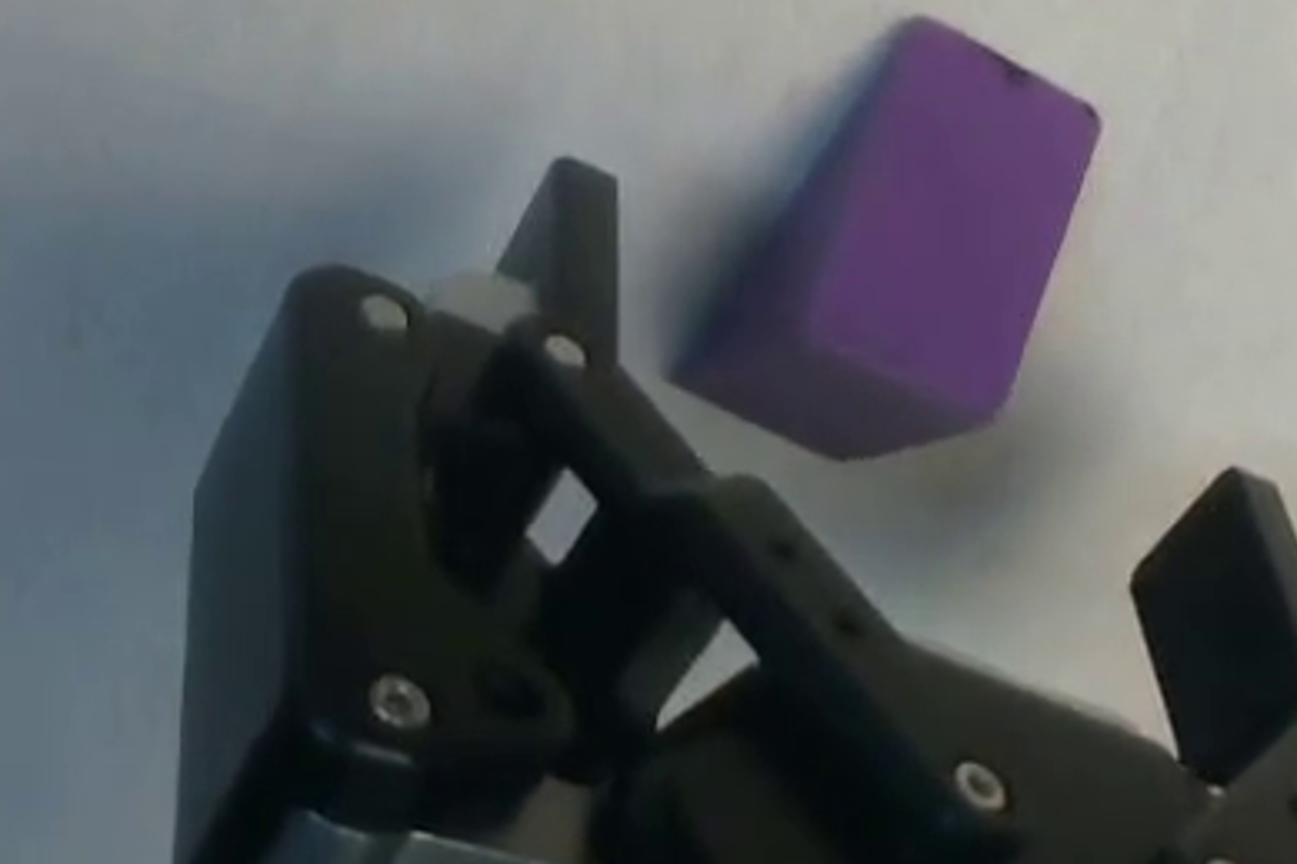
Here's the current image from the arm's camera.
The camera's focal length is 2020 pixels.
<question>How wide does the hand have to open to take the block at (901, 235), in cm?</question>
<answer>3.7 centimeters.</answer>
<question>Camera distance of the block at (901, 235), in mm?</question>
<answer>238 millimeters.</answer>
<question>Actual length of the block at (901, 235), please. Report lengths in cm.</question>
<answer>5.7 centimeters.</answer>
